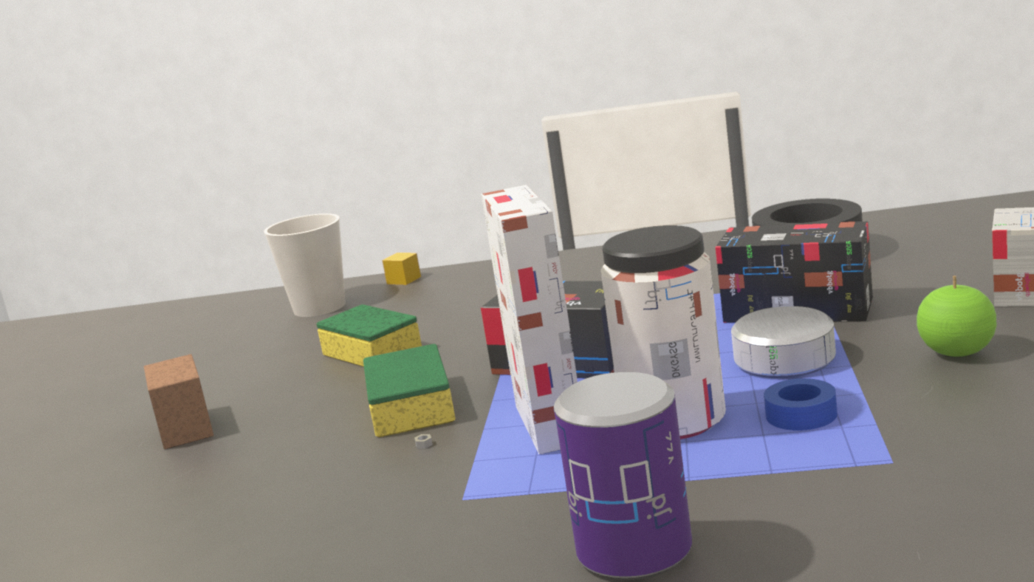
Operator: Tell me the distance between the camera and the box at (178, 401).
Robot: 40.0 inches
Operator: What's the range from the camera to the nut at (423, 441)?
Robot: 37.0 inches
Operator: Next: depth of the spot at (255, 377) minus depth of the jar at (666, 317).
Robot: 12.2 inches
